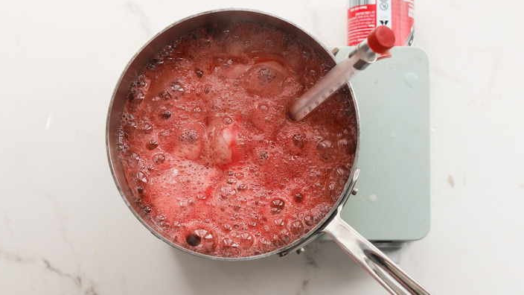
- closest to cam between the red can and the candy thermometer? Reply in plain English.
- Comparing the red can and the candy thermometer, the smaller distance from the camera belongs to the candy thermometer.
- the point at (x=421, y=147) further than 17 in from cam
Reply YES or NO.
- YES.
- If I'm looking through this camera, how far away is the point at (x=305, y=187)? I need it in inches. Reply in plain English.
- The z-distance from the camera to the point at (x=305, y=187) is 22 in.
- The point at (x=408, y=96) is how far from the camera? I need it in inches. Reply in plain English.
- The camera depth at the point at (x=408, y=96) is 25 in.
- So how far away from us is the point at (x=481, y=97) in this picture? I need it in inches. Reply in plain English.
- The point at (x=481, y=97) sits 28 in from the camera.
